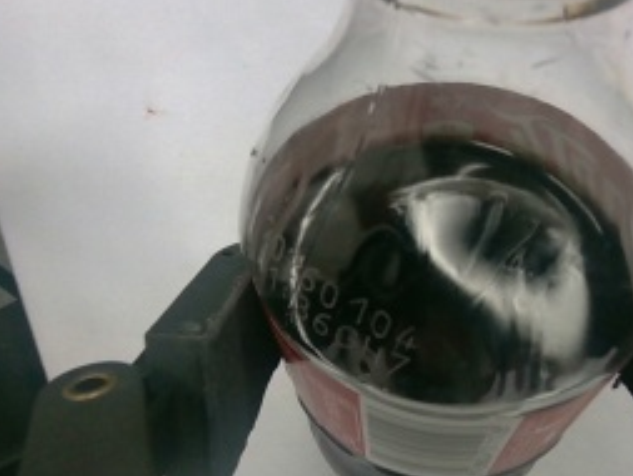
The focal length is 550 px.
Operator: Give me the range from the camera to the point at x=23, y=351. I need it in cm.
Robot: 31.0 centimetres
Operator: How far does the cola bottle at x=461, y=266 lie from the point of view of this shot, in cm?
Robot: 6.4 centimetres
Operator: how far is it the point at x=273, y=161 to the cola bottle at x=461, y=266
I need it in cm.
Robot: 3.2 centimetres
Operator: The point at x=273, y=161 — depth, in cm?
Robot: 8.0 centimetres
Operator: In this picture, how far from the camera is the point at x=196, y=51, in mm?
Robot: 315 millimetres
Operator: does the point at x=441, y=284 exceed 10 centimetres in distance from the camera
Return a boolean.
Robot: false
